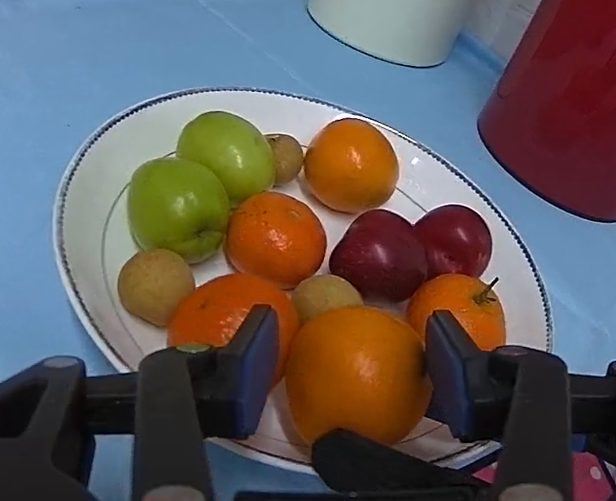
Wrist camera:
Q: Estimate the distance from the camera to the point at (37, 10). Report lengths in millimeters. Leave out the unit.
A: 350
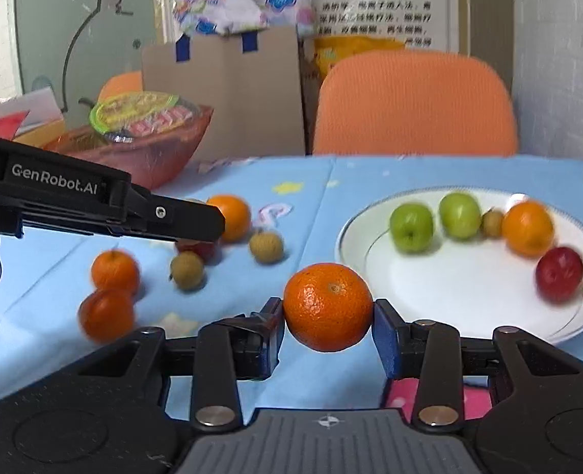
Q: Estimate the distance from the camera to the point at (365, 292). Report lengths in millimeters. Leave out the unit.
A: 138
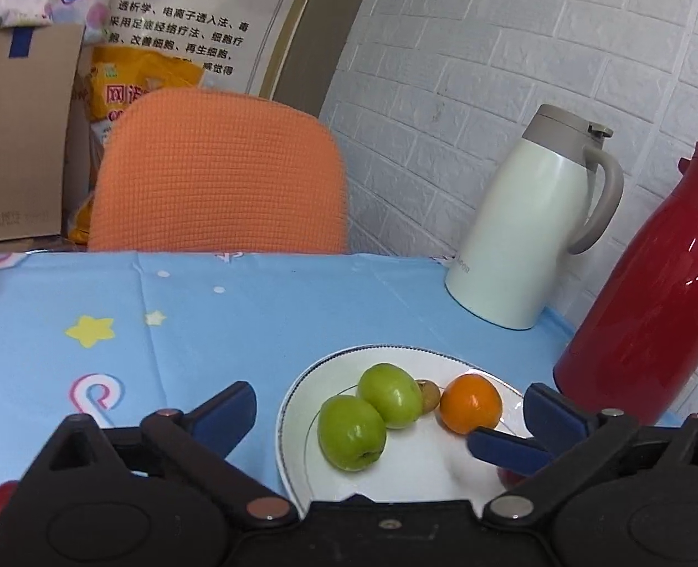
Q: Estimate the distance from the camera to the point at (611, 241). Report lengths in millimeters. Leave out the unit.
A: 434
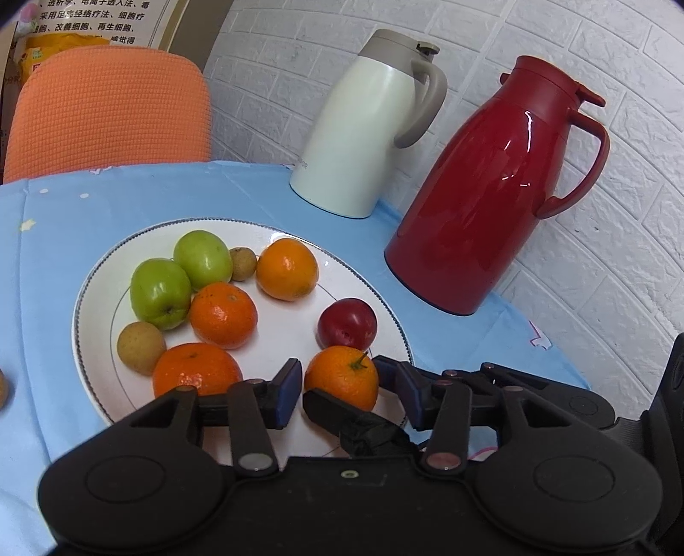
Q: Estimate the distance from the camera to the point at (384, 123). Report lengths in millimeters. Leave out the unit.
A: 344
